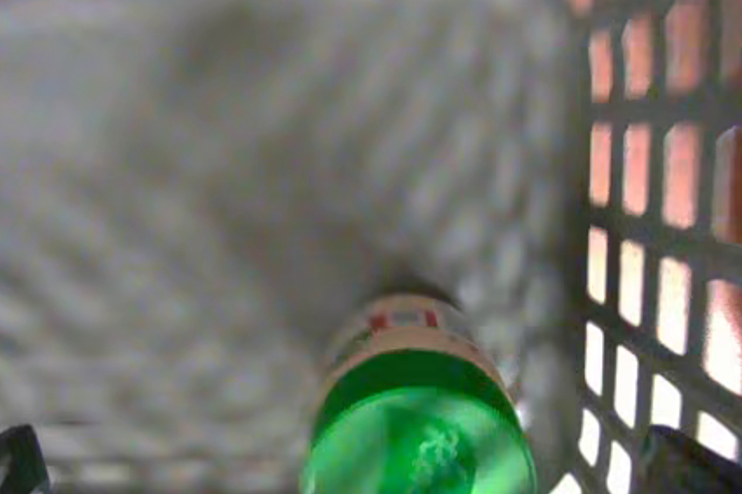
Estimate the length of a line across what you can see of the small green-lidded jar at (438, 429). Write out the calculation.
Physical size ≈ 5.7 cm
Endpoints: (313, 429), (521, 429)
Apparent size = 521 - 313 = 208 px
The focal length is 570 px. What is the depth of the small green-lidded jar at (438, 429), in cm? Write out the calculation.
Depth = focal length × physical size / apparent size = 570 × 5.7 / 208 = 15.6 cm
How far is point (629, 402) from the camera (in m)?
0.184
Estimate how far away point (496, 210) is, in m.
0.224
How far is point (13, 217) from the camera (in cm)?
23.7
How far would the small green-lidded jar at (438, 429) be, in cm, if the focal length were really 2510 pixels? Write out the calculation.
Depth = focal length × physical size / apparent size = 2510 × 5.7 / 208 = 68.8 cm
